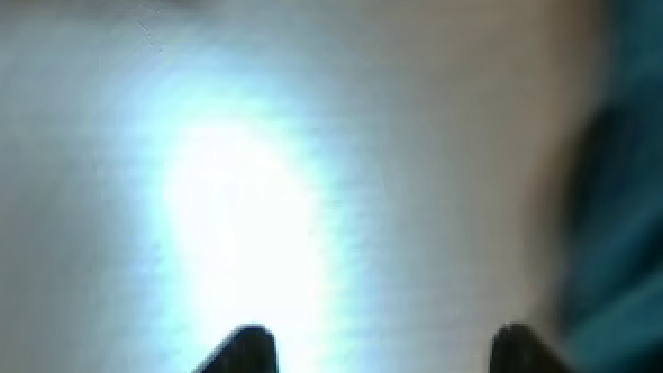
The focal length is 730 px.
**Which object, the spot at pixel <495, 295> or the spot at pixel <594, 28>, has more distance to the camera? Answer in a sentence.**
Seen from the camera, of the spot at pixel <495, 295> and the spot at pixel <594, 28> the further one is the spot at pixel <495, 295>.

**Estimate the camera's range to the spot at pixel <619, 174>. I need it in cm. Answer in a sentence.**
Along the camera's viewing axis, the spot at pixel <619, 174> is 17.5 cm out.

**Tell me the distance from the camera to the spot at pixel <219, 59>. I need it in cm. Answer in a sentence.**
From the viewpoint of this photo, the spot at pixel <219, 59> is 13.4 cm away.

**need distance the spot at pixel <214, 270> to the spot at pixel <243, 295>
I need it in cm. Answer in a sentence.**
Between the spot at pixel <214, 270> and the spot at pixel <243, 295>, the distance is 1.0 cm.

